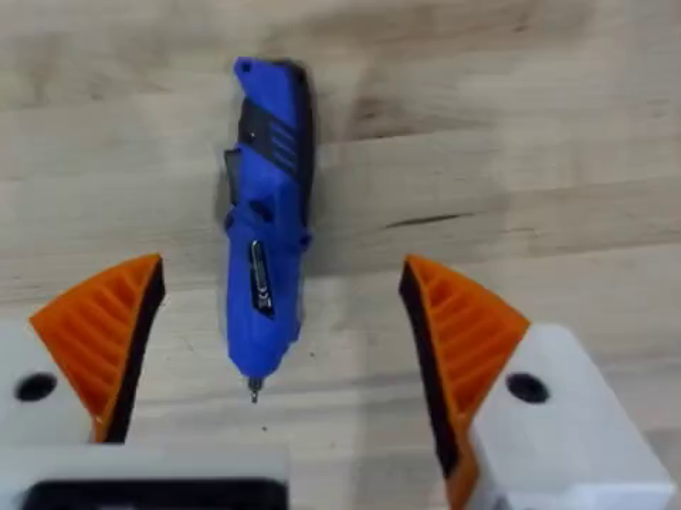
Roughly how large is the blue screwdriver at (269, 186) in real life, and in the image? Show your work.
True size: about 19.5 cm
Opposite edges: (269, 61), (269, 374)
Apparent size = 374 - 61 = 313 px
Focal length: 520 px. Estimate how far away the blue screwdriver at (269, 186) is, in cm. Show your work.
Depth = focal length * true size / apparent size = 520 * 19.5 / 313 = 32.4 cm
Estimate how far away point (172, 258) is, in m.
0.368
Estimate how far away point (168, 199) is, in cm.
35.9
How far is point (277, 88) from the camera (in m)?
0.308
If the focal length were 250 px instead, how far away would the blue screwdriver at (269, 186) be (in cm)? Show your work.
Depth = focal length * true size / apparent size = 250 * 19.5 / 313 = 15.6 cm
